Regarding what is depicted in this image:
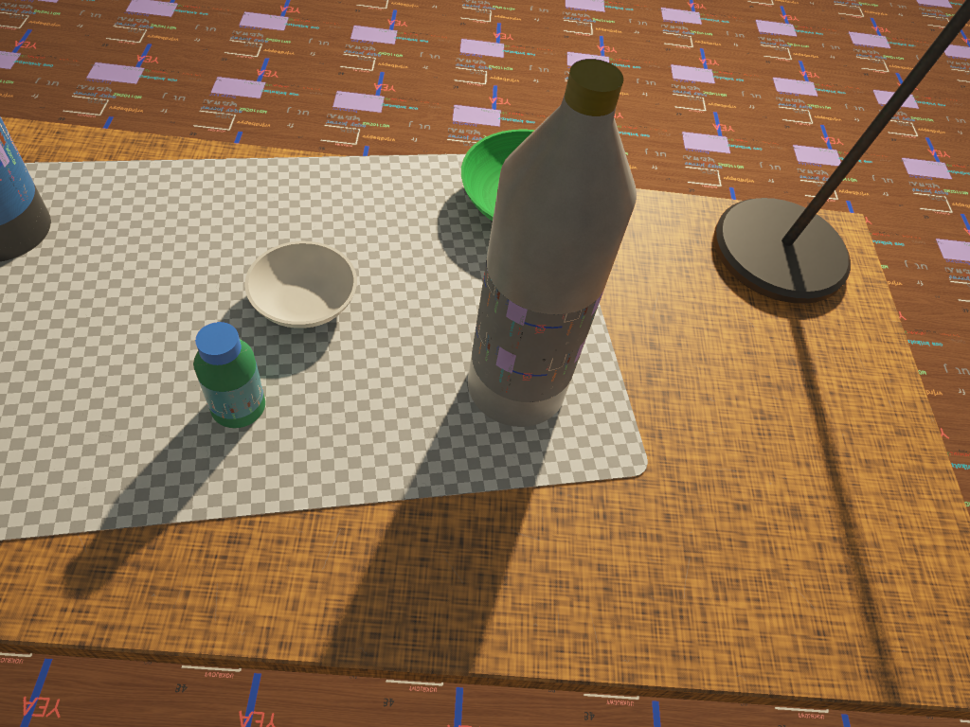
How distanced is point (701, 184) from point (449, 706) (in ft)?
4.602

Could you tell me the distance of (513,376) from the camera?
1.892 feet

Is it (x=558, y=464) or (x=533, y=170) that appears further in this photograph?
(x=558, y=464)

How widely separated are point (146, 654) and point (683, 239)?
2.036ft

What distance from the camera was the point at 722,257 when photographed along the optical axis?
0.769 meters

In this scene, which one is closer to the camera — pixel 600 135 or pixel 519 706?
pixel 600 135

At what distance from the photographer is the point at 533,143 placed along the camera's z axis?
44.3 centimetres

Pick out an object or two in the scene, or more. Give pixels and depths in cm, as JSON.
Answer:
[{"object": "bowl", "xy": [300, 284], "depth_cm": 69.5}]

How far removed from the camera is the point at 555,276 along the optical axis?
47.8cm

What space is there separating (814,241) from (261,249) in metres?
0.567

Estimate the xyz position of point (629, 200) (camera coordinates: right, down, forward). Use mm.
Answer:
(89, -101, 458)

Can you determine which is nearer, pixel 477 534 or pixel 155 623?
pixel 155 623

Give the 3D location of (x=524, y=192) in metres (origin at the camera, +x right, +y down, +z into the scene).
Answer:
(0.024, -0.103, 0.447)

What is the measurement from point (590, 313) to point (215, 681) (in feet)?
3.074

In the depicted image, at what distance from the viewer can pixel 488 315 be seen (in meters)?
0.549

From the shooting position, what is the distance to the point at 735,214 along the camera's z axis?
0.796m

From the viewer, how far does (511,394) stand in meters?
0.597

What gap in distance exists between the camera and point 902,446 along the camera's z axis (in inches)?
26.35
